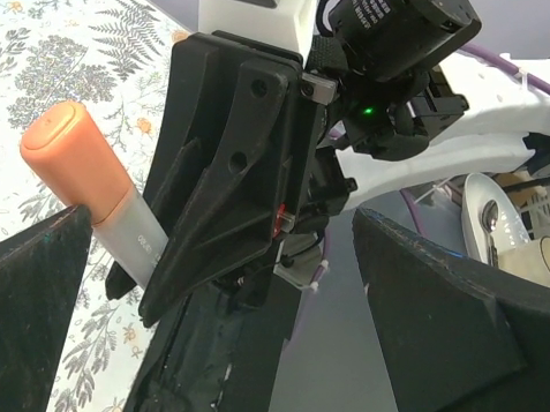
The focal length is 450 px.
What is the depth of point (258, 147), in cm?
19.2
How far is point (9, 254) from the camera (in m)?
0.099
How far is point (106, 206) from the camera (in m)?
0.153
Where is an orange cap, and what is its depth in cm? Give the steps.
Position in the image: (66, 149)
Edge pixels: (49, 188), (104, 138)
Size in pixels = √((104 − 49)² + (188 − 138)²) = 74 px
Real size ≈ 2.2 cm
Distance = focal length × real size ÷ size in pixels = 450 × 2.2 ÷ 74 = 13.4 cm
